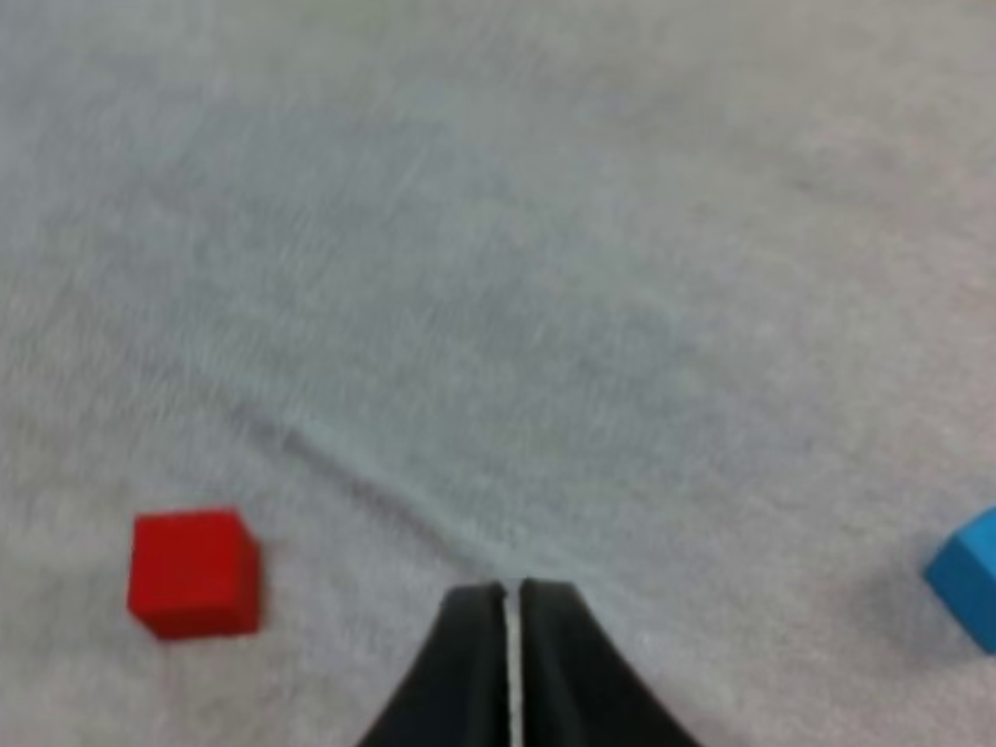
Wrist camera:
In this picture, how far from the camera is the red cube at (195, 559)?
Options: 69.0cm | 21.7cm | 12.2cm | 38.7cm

38.7cm

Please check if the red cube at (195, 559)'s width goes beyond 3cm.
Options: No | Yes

Yes

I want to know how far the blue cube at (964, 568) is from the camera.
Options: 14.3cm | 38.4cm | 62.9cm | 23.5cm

38.4cm

